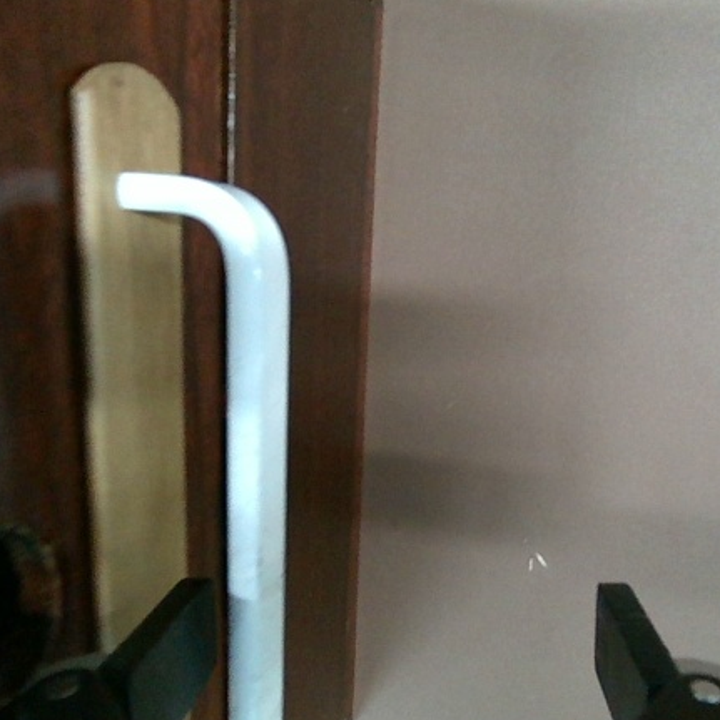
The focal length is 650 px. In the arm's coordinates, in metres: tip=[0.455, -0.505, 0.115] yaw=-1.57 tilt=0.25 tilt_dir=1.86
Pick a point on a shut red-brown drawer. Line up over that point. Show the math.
Shut red-brown drawer: at (142, 298)
Where the gripper would land: (490, 467)
Error right in the image ≈ -0.050 m
Error up in the image ≈ 0.082 m
Image right, in the arm's axes = (cos(yaw), sin(yaw)) = (cos(-1.57), sin(-1.57)) = (0.001, -1.000)
Image up, in the arm's axes = (-sin(yaw), cos(yaw)) = (1.000, 0.001)
Move = error right · image right + error up · image up = -0.050 · (0.001, -1.000) + 0.082 · (1.000, 0.001) = (0.082, 0.050) m
Target = tip + move = (0.455, -0.505) + (0.082, 0.050) = (0.537, -0.455) m
Length of the move = √(0.082² + 0.050²) = 0.096 m
Lined up before the move (within 0.02 m)? 0.096 ≥ 0.02, so no
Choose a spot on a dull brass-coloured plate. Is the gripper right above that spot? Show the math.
Dull brass-coloured plate: at (126, 348)
Where the gripper would land: (490, 467)
Error right in the image ≈ -0.051 m
Error up in the image ≈ 0.072 m
Image right, in the arm's axes = (cos(yaw), sin(yaw)) = (cos(-1.57), sin(-1.57)) = (0.001, -1.000)
Image up, in the arm's axes = (-sin(yaw), cos(yaw)) = (1.000, 0.001)
Move = error right · image right + error up · image up = -0.051 · (0.001, -1.000) + 0.072 · (1.000, 0.001) = (0.072, 0.051) m
Target = tip + move = (0.455, -0.505) + (0.072, 0.051) = (0.527, -0.454) m
Length of the move = √(0.072² + 0.051²) = 0.088 m
Lined up (within 0.02 m)? 0.088 ≥ 0.02, so no
